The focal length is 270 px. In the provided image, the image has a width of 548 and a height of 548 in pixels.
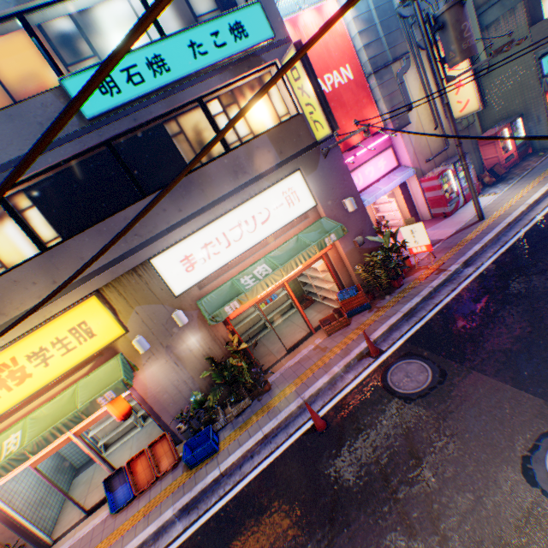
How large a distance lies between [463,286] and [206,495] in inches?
369

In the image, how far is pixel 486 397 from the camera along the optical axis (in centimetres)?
550

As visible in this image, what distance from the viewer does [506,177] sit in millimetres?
13328

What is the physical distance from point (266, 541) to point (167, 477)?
3846 millimetres

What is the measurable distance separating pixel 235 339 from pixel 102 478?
6649mm

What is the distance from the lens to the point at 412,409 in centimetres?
607

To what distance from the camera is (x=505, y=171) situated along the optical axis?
43.8 feet

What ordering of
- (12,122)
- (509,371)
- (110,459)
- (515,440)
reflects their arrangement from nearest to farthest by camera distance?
(515,440) → (509,371) → (12,122) → (110,459)

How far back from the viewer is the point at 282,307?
12.4m

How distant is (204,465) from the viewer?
7465 millimetres

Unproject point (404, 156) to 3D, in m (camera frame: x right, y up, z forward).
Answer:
(6.09, 5.49, 12.78)

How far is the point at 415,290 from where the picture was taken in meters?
9.31

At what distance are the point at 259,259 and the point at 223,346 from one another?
120 inches

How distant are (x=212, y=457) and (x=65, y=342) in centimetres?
501

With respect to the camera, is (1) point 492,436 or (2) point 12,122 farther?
(2) point 12,122

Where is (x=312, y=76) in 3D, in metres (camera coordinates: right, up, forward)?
(1.11, 5.62, 7.81)

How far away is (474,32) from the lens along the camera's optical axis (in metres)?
13.3

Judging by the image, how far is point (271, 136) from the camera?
27.6 feet

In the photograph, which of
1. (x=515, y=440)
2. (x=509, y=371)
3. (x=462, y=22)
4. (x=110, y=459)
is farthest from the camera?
(x=110, y=459)

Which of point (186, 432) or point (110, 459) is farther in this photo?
point (110, 459)

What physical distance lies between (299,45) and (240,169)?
367 cm

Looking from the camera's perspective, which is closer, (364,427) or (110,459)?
(364,427)

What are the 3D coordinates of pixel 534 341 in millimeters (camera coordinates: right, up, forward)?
(5698, -1469, 5988)
